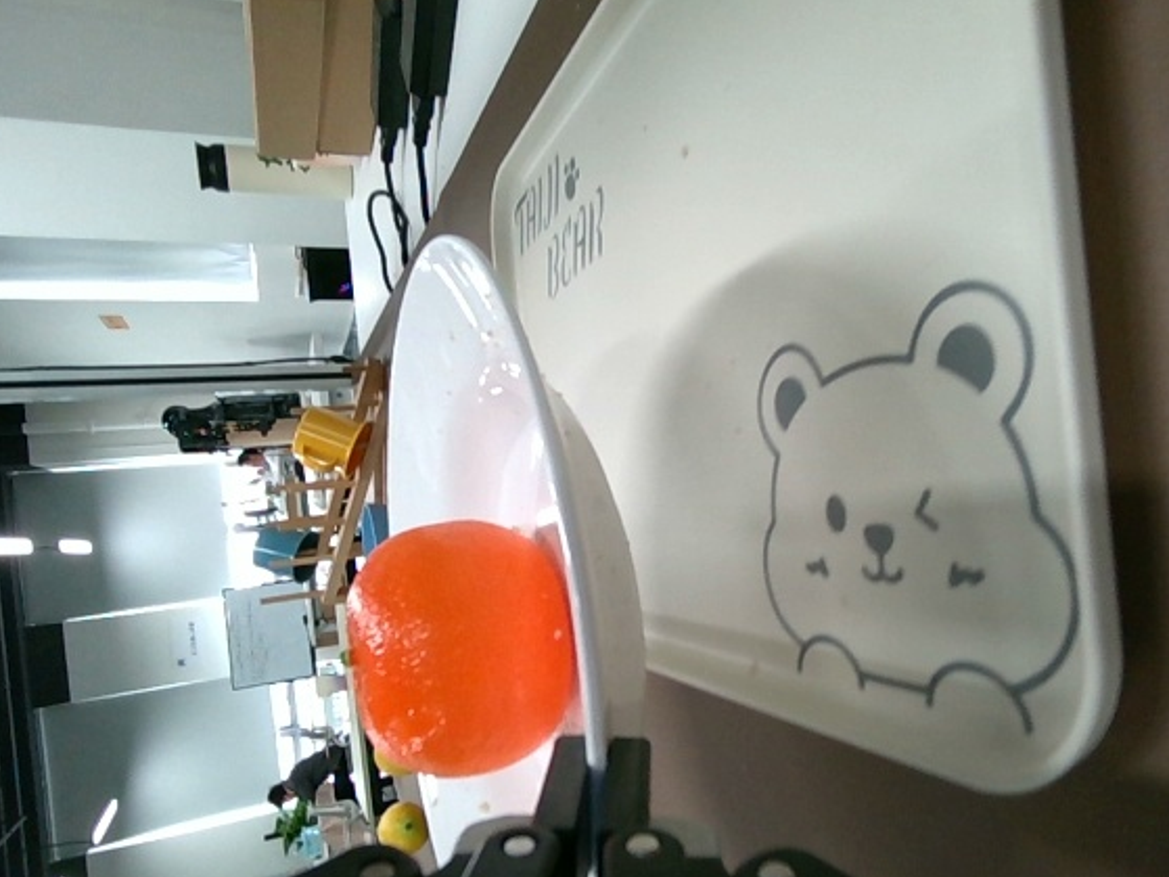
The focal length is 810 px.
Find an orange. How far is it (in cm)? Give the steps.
Position in the image: (456, 603)
Endpoints: (445, 524), (478, 773)
Size in the image = sqrt((478 - 445)**2 + (773 - 524)**2) = 251 px
True size ~ 7.0 cm
Depth = focal length * true size / size in the image = 810 * 7.0 / 251 = 22.6 cm
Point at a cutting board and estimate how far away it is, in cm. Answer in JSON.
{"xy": [787, 237], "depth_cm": 23.5}
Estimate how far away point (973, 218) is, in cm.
17.5
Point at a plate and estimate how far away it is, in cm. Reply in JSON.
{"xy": [490, 446], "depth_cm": 26.7}
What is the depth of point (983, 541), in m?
0.178
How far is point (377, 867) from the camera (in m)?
0.110
